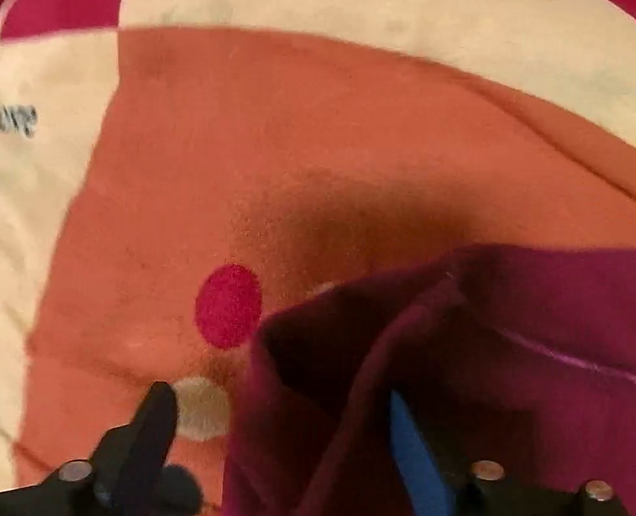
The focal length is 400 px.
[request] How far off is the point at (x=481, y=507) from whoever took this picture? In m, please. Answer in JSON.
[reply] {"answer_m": 0.065}
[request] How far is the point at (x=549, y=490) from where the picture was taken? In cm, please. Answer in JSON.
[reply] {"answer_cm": 6.9}
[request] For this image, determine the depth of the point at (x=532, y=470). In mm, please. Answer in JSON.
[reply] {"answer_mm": 105}
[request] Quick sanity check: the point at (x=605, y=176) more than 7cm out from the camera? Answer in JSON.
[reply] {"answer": true}
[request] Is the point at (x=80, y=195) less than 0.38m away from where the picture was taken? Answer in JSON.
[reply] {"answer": true}
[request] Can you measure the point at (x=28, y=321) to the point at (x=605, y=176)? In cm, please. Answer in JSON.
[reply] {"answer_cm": 24.9}
